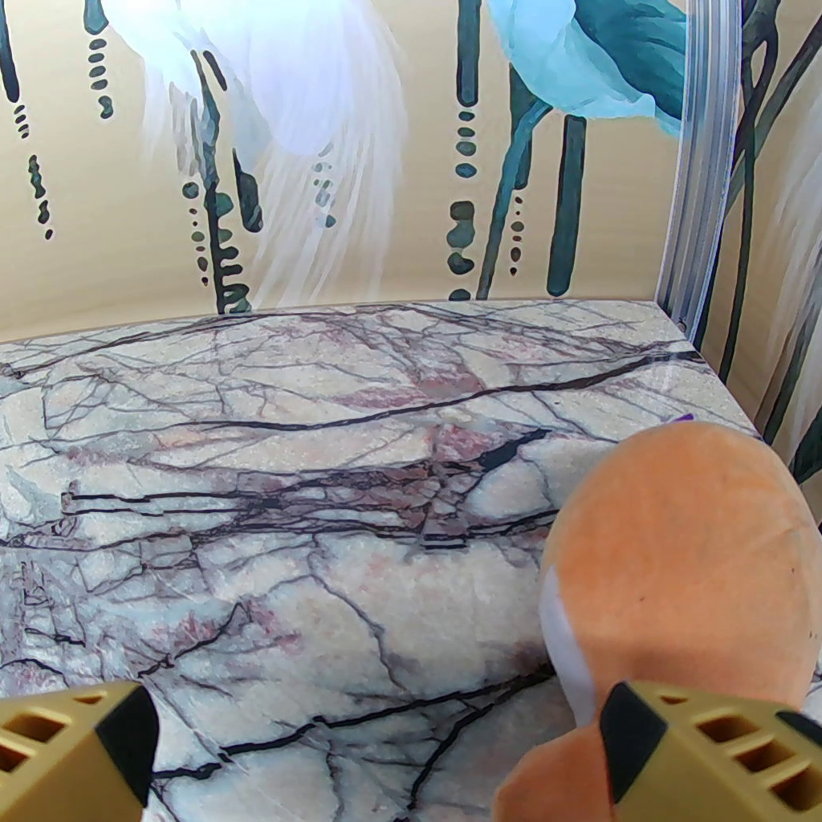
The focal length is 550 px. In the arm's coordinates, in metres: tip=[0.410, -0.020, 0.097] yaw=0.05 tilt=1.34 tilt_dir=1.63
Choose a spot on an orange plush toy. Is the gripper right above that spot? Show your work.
Orange plush toy: at (684, 562)
Going straight down, the gripper lands at: (400, 779)
Offset right in the image ≈ 0.079 m
Offset up in the image ≈ 0.033 m
Image right, in the arm's axes = (cos(yaw), sin(yaw)) = (cos(0.05), sin(0.05)) = (0.999, 0.050)
Image up, in the arm's axes = (-sin(yaw), cos(yaw)) = (-0.050, 0.999)
Move = offset right × image right + offset up × image up = 0.079 × (0.999, 0.050) + 0.033 × (-0.050, 0.999) = (0.077, 0.037) m
Goal = tip + move = (0.410, -0.020) + (0.077, 0.037) = (0.487, 0.017) m
Distance to move = √(0.077² + 0.037²) = 0.085 m
Lined up (within 0.02 m)? 0.085 ≥ 0.02, so no
